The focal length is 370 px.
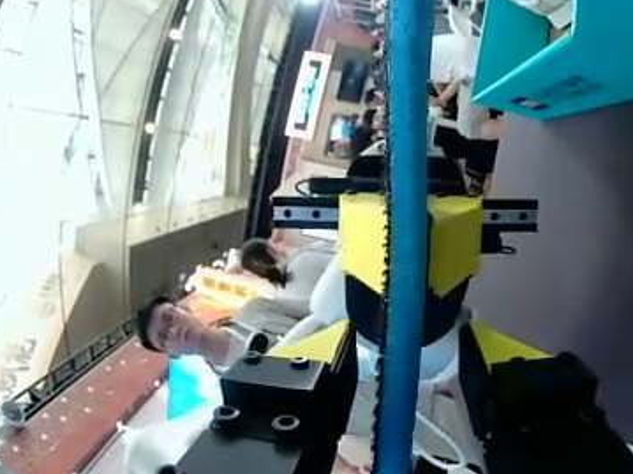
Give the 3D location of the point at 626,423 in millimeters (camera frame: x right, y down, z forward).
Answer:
(279, 201, 233)

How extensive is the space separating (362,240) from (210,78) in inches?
278.29

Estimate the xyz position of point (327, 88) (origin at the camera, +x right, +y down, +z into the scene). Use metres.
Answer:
(0.126, -2.871, 6.877)

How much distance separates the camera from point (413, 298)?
0.253 ft

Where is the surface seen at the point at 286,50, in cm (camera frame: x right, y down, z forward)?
(-75.9, -368.0, 680.8)

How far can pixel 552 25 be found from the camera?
498 mm

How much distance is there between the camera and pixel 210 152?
22.978 ft

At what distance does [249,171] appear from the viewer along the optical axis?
7.675 m

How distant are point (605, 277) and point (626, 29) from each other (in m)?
0.274

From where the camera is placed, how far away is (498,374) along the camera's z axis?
76 mm

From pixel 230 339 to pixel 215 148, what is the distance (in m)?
6.470

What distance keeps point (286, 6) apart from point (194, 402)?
6.941 metres

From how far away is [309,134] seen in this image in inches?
284.46

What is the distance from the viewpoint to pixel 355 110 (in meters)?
6.852

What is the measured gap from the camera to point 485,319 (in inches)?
27.63

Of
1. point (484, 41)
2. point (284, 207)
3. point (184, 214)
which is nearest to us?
point (284, 207)

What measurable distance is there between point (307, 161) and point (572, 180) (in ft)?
23.413

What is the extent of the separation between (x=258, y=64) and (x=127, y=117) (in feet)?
9.060

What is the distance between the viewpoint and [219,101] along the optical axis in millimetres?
6637

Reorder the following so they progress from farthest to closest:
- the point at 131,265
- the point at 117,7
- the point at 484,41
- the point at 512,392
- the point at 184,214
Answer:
1. the point at 184,214
2. the point at 131,265
3. the point at 117,7
4. the point at 484,41
5. the point at 512,392

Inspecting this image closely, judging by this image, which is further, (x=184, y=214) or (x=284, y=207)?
(x=184, y=214)

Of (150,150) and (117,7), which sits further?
(150,150)

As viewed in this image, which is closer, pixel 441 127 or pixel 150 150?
pixel 441 127
